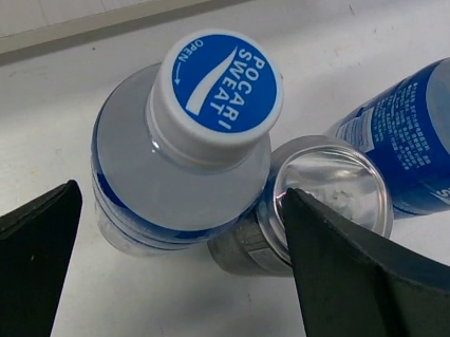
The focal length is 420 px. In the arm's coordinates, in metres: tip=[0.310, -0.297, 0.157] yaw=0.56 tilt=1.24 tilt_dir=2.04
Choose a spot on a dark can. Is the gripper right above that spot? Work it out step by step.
Dark can: pixel (331, 191)
Spot straight below the gripper: (180, 195)
Error right in the image ~ 0.057 m
Error up in the image ~ 0.004 m
Image right, in the arm's axes = (cos(yaw), sin(yaw)) = (cos(0.56), sin(0.56)) = (0.847, 0.531)
Image up, in the arm's axes = (-sin(yaw), cos(yaw)) = (-0.531, 0.847)
Move = error right * image right + error up * image up = 0.057 * (0.847, 0.531) + 0.004 * (-0.531, 0.847) = (0.046, 0.034) m
Goal = tip + move = (0.310, -0.297) + (0.046, 0.034) = (0.356, -0.263) m
Length of the move = sqrt(0.046**2 + 0.034**2) = 0.057 m
Lined up (within 0.02 m)? 0.057 >= 0.02, so no
